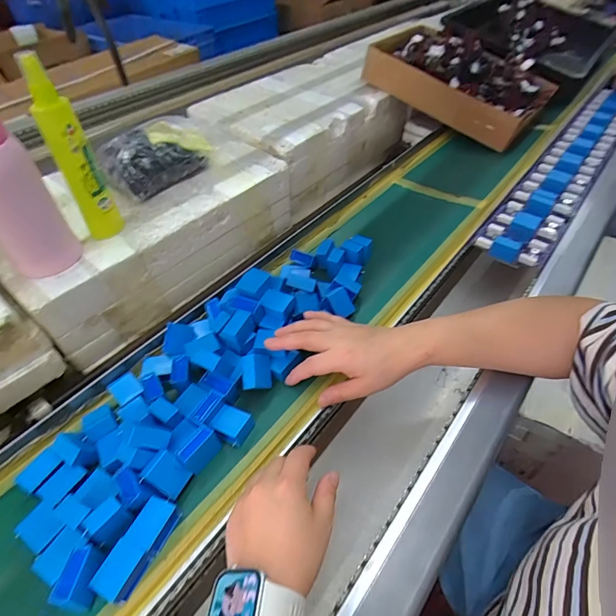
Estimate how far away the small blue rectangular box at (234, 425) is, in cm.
38.2
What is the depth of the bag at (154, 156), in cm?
62.5
